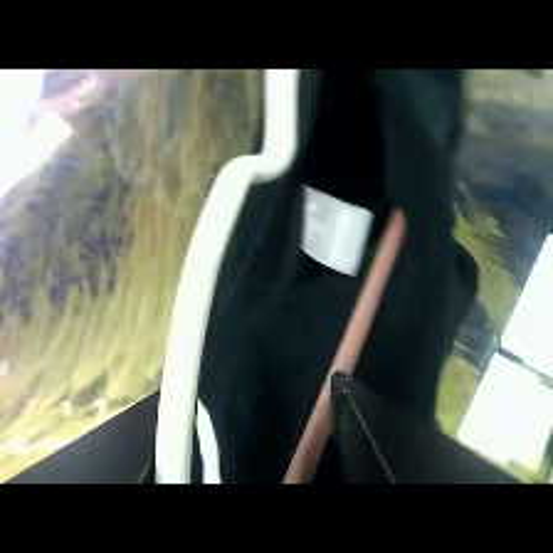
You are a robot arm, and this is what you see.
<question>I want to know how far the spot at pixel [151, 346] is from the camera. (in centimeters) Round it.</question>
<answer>52 cm.</answer>
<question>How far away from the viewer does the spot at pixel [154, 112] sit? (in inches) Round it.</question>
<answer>28 in.</answer>
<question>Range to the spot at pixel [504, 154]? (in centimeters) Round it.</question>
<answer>64 cm.</answer>
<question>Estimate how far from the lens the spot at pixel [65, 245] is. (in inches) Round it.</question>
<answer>23 in.</answer>
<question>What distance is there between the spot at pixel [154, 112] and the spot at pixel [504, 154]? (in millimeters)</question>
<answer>401 mm.</answer>
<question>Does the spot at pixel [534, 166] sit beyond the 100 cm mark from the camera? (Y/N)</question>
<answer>N.</answer>
